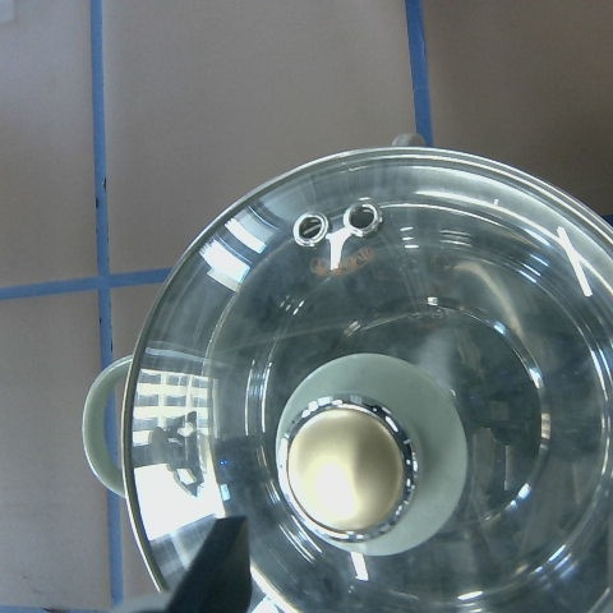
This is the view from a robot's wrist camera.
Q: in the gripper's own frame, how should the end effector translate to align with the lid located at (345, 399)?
0.9 inches left, 1.1 inches up
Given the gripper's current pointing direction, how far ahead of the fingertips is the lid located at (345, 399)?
about 1.0 inches
